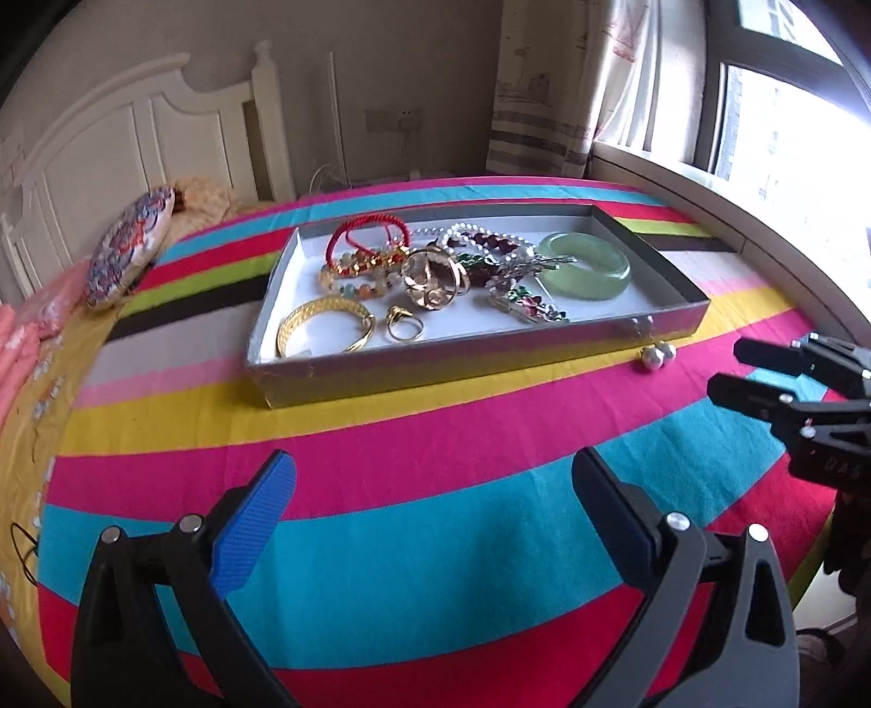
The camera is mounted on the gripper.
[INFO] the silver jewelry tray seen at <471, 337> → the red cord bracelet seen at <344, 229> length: 146 millimetres
